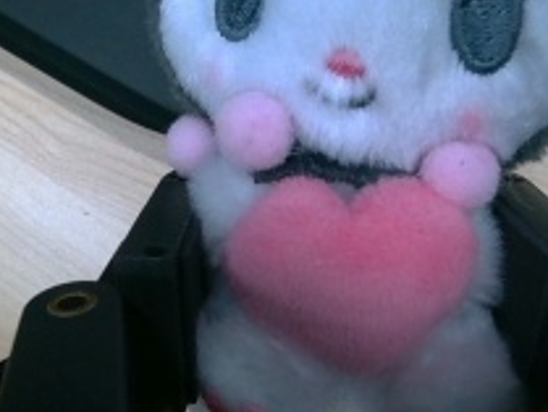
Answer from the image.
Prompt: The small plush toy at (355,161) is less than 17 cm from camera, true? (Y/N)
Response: Y

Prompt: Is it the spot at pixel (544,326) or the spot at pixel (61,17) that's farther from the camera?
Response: My answer is the spot at pixel (61,17).

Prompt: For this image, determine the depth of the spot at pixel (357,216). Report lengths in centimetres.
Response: About 7 cm from the camera.

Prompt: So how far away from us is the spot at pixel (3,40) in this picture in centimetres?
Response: Roughly 27 cm from the viewpoint.

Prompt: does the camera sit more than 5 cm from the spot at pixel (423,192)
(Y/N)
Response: Y

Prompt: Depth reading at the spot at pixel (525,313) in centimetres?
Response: Looks like 8 cm.

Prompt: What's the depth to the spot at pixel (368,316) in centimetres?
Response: That's 7 cm.

